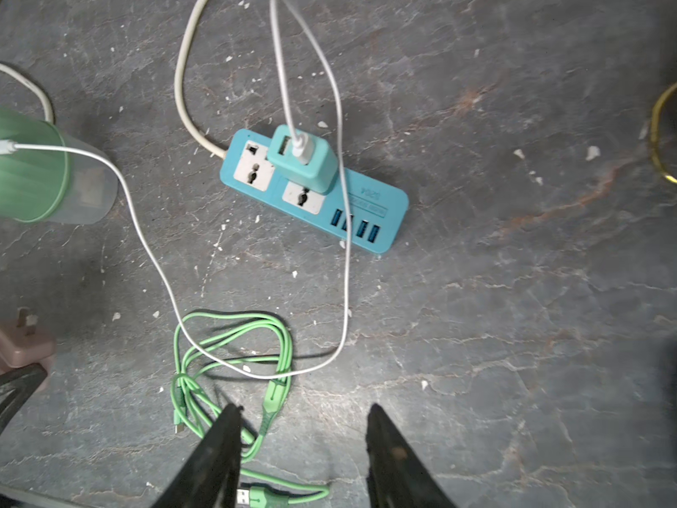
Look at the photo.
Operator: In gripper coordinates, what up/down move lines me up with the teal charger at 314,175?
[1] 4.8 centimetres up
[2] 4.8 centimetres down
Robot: [1] 4.8 centimetres up
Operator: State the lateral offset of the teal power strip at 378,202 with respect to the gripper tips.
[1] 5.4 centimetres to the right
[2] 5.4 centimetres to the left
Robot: [1] 5.4 centimetres to the right
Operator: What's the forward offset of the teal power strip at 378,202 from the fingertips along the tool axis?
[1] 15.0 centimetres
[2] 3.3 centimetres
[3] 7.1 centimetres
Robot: [1] 15.0 centimetres
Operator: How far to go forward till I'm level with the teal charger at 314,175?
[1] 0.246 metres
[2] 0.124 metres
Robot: [2] 0.124 metres
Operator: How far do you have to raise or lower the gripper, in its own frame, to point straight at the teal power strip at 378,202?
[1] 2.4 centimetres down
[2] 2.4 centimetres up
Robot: [2] 2.4 centimetres up
